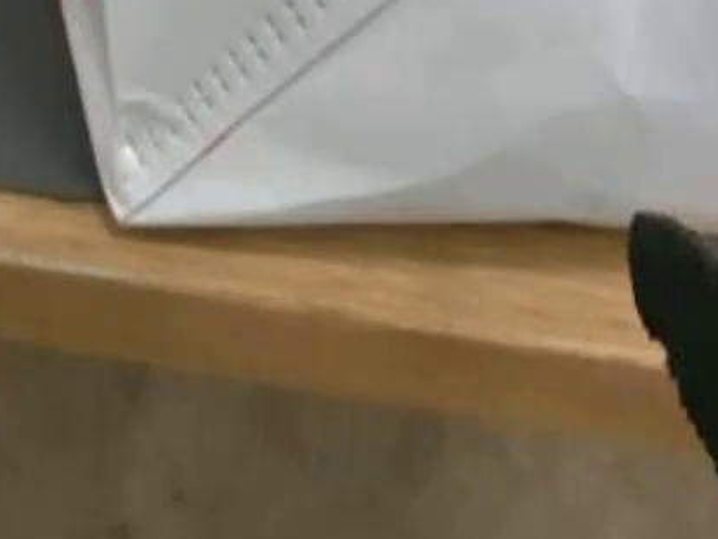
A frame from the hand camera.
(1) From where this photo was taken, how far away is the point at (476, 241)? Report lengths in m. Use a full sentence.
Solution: The range from the camera to the point at (476, 241) is 0.213 m.
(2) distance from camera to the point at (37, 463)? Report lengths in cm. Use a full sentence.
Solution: From the viewpoint of this photo, the point at (37, 463) is 102.9 cm away.
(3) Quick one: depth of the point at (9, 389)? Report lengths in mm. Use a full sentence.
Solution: Along the camera's viewing axis, the point at (9, 389) is 1074 mm out.
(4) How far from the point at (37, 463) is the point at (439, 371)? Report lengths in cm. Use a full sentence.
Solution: The vector from the point at (439, 371) to the point at (37, 463) has a length of 94.5 cm.
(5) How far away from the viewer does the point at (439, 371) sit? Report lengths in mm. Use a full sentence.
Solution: The depth of the point at (439, 371) is 203 mm.
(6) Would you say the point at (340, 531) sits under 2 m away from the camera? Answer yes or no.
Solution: Yes.
